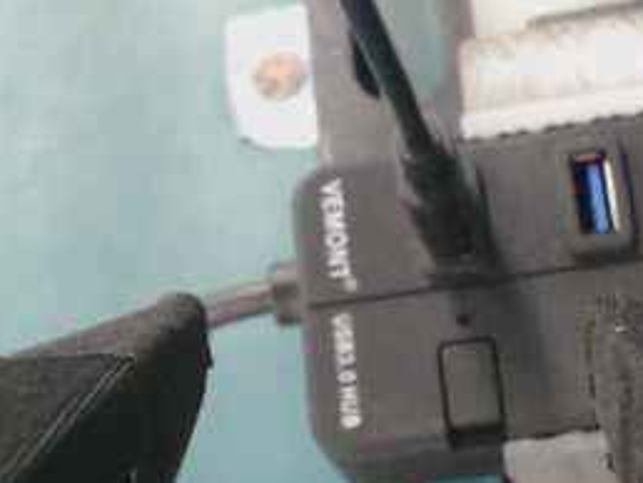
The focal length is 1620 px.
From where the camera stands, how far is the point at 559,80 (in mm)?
238

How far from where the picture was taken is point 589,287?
224mm

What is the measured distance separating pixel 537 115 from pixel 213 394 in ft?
0.288

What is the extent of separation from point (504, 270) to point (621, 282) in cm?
1.7

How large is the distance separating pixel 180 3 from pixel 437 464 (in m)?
0.129

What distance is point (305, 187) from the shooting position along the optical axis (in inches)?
9.39

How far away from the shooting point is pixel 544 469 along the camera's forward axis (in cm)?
21.7

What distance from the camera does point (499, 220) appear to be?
230 millimetres

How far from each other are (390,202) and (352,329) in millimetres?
20

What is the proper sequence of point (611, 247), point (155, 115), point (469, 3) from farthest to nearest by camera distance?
point (155, 115) → point (469, 3) → point (611, 247)

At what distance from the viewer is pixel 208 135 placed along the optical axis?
1.016 ft

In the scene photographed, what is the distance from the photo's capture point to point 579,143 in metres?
0.230

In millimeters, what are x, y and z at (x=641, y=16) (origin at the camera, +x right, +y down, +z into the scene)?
(47, -33, 238)

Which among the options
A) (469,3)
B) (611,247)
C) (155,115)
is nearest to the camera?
(611,247)

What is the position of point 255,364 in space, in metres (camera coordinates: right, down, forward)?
(-0.012, 0.022, 0.292)

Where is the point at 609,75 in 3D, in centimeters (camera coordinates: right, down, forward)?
(4.2, -2.4, 23.6)

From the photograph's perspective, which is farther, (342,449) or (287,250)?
(287,250)

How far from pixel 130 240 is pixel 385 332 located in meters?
0.091

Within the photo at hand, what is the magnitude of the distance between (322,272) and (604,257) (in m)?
0.040

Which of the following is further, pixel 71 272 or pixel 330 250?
pixel 71 272

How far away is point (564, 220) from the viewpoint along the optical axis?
226 mm

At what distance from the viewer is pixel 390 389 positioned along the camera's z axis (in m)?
0.224

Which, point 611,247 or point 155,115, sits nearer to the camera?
point 611,247
